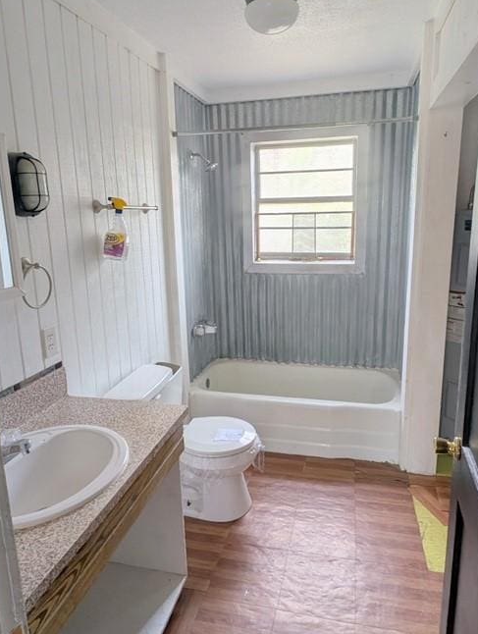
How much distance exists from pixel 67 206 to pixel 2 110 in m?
0.42

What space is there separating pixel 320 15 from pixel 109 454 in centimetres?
207

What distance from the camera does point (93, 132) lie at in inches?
69.7

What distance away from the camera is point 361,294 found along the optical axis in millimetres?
3017

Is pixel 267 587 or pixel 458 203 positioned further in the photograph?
pixel 458 203

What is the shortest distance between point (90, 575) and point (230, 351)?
2.41m

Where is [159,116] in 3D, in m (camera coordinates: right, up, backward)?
(-0.47, 1.19, -2.32)

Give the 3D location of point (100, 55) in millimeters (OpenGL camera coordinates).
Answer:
(-623, 1183, -1768)

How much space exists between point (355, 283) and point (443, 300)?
852 millimetres

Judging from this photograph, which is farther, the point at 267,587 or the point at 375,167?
the point at 375,167

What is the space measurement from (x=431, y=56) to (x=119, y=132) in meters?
1.60

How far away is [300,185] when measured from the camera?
3.00m

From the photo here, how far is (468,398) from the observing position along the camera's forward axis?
40.3 inches

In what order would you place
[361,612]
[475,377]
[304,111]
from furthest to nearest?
1. [304,111]
2. [361,612]
3. [475,377]

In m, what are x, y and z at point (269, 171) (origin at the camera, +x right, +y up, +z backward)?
(0.24, 1.13, -3.04)

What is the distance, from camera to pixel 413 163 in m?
2.30

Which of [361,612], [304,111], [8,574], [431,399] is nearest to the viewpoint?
[8,574]

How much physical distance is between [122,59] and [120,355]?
1469 millimetres

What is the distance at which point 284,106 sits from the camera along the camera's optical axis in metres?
2.85

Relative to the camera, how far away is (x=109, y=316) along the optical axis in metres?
1.98

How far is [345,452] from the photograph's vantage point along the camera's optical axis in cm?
267

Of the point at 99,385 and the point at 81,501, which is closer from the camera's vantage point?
the point at 81,501

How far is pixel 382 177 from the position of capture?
277 centimetres
